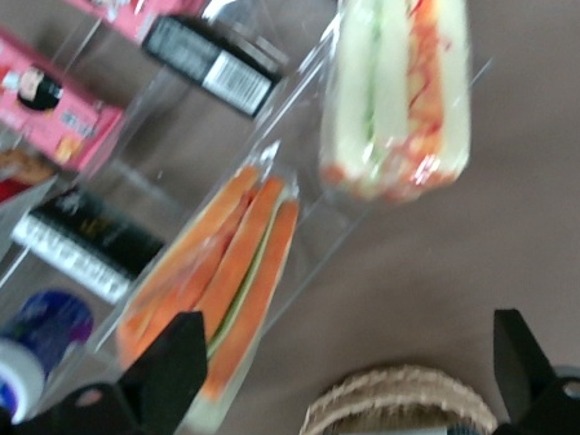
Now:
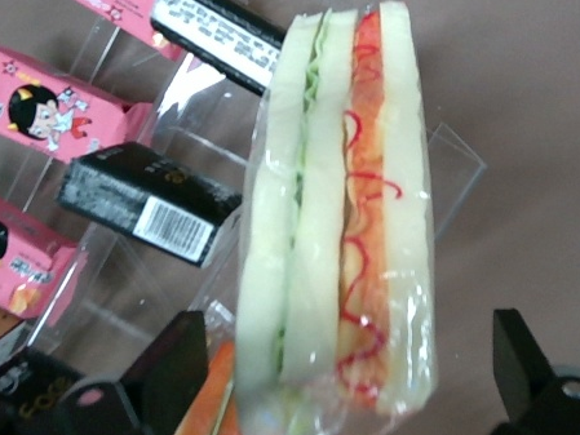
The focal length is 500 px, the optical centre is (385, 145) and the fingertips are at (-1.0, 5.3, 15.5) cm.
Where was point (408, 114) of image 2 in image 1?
out of view
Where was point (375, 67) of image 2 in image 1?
out of view
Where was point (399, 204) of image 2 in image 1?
[448, 53]
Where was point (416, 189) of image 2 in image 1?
[460, 45]
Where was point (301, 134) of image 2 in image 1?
[376, 1]
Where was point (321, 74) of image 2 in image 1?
out of view
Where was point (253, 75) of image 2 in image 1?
out of view
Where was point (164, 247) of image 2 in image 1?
[227, 97]
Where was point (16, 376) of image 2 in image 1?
[76, 200]
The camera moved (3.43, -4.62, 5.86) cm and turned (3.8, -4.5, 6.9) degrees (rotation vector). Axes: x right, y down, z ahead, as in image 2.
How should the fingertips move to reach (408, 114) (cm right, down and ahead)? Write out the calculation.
Same point in image 1: out of view, so can't triangulate
Depth ≈ 16.5 cm
Right of the camera = (x - centre x) * depth / focal length = (408 - 385) * 16.5 / 500 = 0.8 cm
Down from the camera = (y - centre y) * depth / focal length = (114 - 145) * 16.5 / 500 = -1.0 cm
From the fingertips = (right, down, depth) - fingertips = (0.8, -1.0, 16.5) - (-1.0, 5.3, 15.5) = (1.8, -6.3, 1.0) cm
Between the fingers? no
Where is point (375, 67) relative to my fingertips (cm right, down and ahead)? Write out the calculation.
Same point in image 1: out of view, so can't triangulate
Depth ≈ 17.8 cm
Right of the camera = (x - centre x) * depth / focal length = (375 - 385) * 17.8 / 500 = -0.4 cm
Down from the camera = (y - centre y) * depth / focal length = (67 - 145) * 17.8 / 500 = -2.8 cm
From the fingertips = (right, down, depth) - fingertips = (-0.4, -2.8, 17.8) - (-1.0, 5.3, 15.5) = (0.6, -8.1, 2.3) cm
Between the fingers? no
